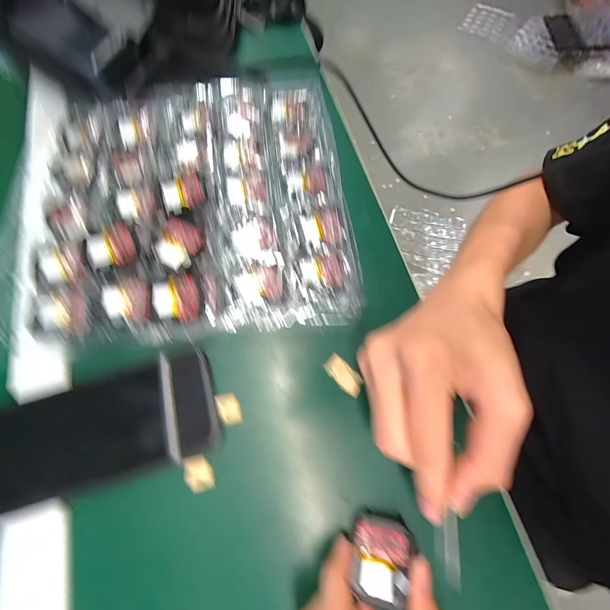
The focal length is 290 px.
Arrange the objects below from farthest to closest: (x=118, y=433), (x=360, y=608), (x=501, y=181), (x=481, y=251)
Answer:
(x=501, y=181), (x=481, y=251), (x=118, y=433), (x=360, y=608)

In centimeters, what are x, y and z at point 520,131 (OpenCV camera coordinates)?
(86.6, -69.8, 115.4)

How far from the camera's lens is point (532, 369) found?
35.2cm

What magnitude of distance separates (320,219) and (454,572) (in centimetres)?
25.2

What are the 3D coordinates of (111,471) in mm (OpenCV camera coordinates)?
(-132, 113, 194)

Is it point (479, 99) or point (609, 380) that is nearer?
point (609, 380)

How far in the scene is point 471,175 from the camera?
122.4cm

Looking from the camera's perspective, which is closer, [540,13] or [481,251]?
[481,251]

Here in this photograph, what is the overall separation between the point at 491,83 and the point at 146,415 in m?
1.512

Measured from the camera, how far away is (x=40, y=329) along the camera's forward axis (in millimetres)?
229

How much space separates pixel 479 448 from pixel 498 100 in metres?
1.450

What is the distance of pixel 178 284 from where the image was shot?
223 millimetres

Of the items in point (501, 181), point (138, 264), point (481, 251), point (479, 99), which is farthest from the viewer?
point (501, 181)

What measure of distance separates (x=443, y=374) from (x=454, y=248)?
102.2 cm

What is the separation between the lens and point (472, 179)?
123.3cm

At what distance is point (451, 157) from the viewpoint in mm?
1190

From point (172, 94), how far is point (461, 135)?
1234 mm

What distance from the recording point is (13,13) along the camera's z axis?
0.971 feet

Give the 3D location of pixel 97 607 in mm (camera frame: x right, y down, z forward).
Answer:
(-128, 186, 176)

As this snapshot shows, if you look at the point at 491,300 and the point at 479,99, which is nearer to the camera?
the point at 491,300

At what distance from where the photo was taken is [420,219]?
108.9 cm

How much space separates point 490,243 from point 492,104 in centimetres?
124.4

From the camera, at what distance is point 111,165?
28.0 cm
